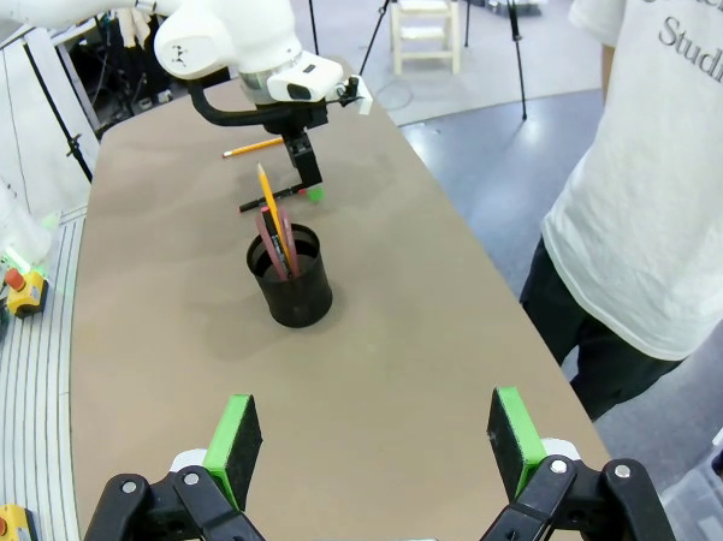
Prompt: What's the distance to the spot at (368, 313) from the camera position? Reply in plain English.
Response: From where the picture was taken, the spot at (368, 313) is about 532 mm away.

Prompt: Tell me the distance between the camera and the spot at (616, 47). Reply in plain English.
Response: Relative to the camera, the spot at (616, 47) sits at a depth of 411 mm.

Prompt: Between the spot at (575, 79) and the spot at (368, 313), what's the distance? Reply in plain English.
Response: A straight line from the spot at (575, 79) to the spot at (368, 313) would be 2903 mm long.

Prompt: which one is more distant the spot at (253, 43) or the spot at (575, 79)
Reply in plain English.
Response: Between the spot at (253, 43) and the spot at (575, 79), the one lying at greater depth is the spot at (575, 79).

Prompt: Estimate the true distance between the spot at (616, 47) and the spot at (179, 202). Reply in plain English.
Response: A straight line from the spot at (616, 47) to the spot at (179, 202) would be 687 mm long.

Prompt: Estimate depth: the spot at (179, 202). Reply in plain English.
Response: The camera sees the spot at (179, 202) at a depth of 690 mm.

Prompt: What's the camera depth reading for the spot at (485, 446)? Reply in plain English.
Response: The distance from the camera to the spot at (485, 446) is 419 mm.

Prompt: Estimate the distance from the camera to the spot at (710, 475). Reply in plain English.
Response: The scene depth at the spot at (710, 475) is 929 mm.

